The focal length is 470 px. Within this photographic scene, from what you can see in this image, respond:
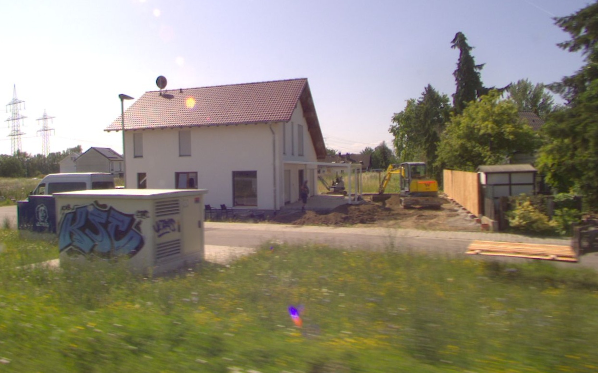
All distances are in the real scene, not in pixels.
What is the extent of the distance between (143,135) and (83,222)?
19285 mm

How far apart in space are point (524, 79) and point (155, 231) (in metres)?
78.1

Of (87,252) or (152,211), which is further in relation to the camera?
(87,252)

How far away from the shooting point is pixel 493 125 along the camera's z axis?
1064 inches

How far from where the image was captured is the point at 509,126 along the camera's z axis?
86.2ft

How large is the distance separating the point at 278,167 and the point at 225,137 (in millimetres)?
3702

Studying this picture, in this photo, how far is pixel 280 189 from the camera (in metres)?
28.0

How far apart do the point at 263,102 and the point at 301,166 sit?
6.16 metres

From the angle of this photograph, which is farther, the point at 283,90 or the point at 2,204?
the point at 2,204

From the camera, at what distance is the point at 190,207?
11.9 meters

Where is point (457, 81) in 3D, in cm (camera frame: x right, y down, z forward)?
(1345, -872, 4289)

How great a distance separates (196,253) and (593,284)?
858 centimetres

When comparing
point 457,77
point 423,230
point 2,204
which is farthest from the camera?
point 457,77

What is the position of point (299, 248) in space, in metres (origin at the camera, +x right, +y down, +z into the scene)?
(-0.04, 1.69, 13.57)

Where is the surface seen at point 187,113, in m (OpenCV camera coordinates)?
(-7.15, -4.53, 29.48)

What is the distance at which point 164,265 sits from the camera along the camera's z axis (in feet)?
35.7

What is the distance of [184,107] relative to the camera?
30.4 m

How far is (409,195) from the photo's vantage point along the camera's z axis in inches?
1087

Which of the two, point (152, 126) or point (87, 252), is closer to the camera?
point (87, 252)

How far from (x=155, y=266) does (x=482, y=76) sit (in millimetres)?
39724

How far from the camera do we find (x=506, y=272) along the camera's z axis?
34.6 feet

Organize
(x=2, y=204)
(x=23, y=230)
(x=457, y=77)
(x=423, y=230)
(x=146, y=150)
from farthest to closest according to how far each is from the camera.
(x=457, y=77) > (x=2, y=204) > (x=146, y=150) > (x=423, y=230) > (x=23, y=230)

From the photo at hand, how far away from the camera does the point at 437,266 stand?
956 centimetres
